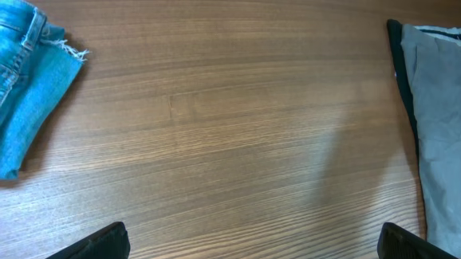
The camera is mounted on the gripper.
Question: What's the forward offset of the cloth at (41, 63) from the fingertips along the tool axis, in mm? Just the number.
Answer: 288

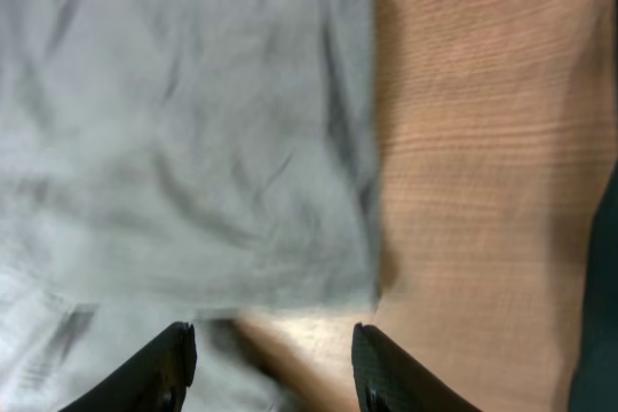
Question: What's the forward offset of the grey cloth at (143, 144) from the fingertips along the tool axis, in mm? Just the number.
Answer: 157

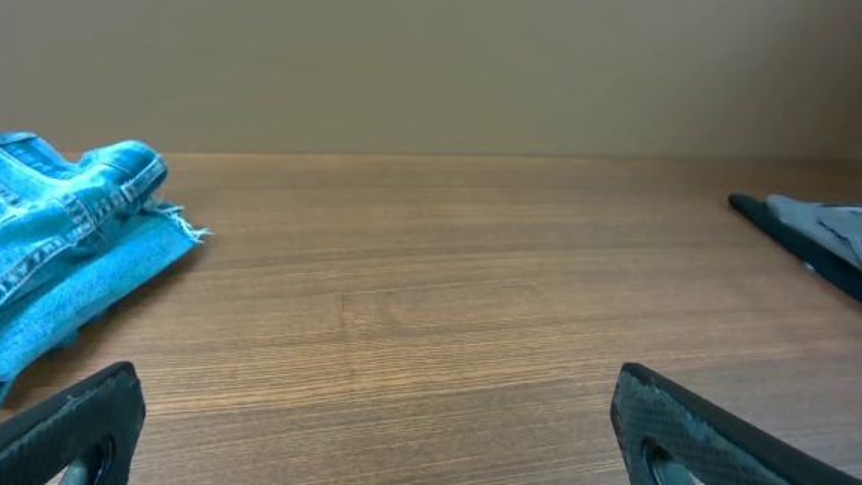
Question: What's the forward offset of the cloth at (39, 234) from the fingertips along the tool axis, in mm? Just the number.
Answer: 208

